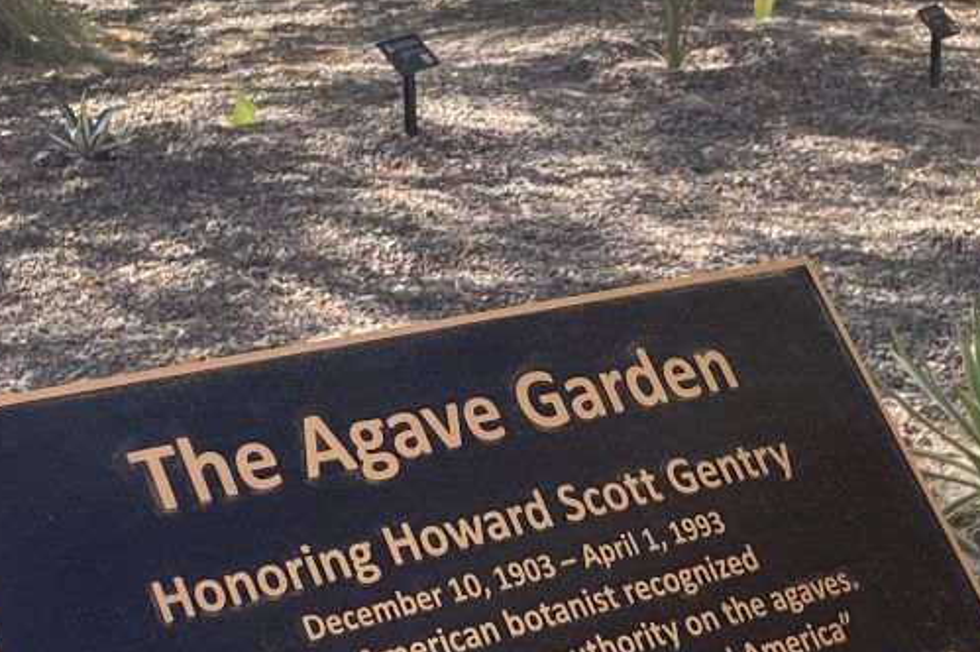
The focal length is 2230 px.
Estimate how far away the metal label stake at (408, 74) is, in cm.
714.1
